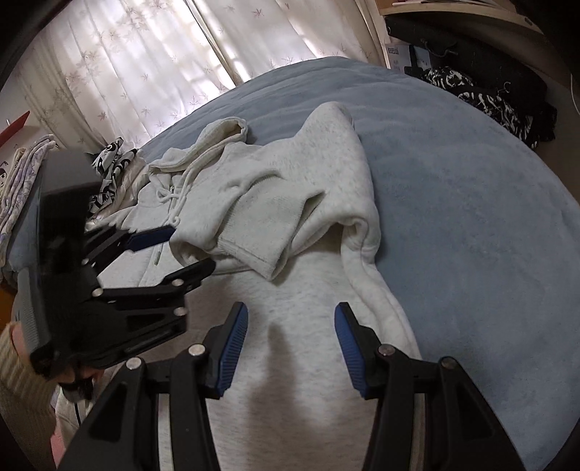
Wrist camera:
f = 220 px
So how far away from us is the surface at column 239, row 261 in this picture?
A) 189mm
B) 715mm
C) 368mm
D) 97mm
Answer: A) 189mm
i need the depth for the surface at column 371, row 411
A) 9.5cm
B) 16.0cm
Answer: A) 9.5cm
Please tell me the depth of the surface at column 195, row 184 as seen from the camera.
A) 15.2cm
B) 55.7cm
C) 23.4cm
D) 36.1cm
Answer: D) 36.1cm
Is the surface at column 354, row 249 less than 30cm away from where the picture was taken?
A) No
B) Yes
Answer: B) Yes
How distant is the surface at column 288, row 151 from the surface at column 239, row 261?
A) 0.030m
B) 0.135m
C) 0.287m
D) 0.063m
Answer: B) 0.135m
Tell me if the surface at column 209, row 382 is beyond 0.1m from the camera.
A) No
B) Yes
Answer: A) No
